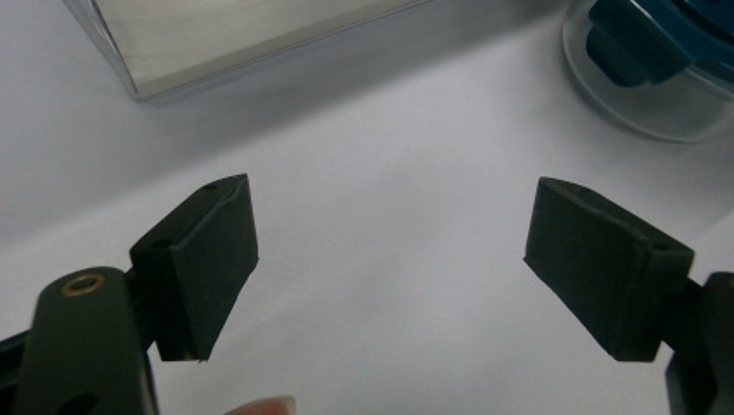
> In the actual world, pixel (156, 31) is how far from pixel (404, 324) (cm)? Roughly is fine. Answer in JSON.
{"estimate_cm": 19}
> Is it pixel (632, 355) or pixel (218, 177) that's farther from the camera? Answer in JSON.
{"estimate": "pixel (218, 177)"}
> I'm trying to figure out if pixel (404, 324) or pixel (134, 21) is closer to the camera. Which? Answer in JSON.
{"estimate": "pixel (404, 324)"}
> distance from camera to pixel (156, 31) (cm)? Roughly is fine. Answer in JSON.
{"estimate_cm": 19}
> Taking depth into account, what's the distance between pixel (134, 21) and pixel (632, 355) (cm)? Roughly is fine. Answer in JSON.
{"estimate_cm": 25}
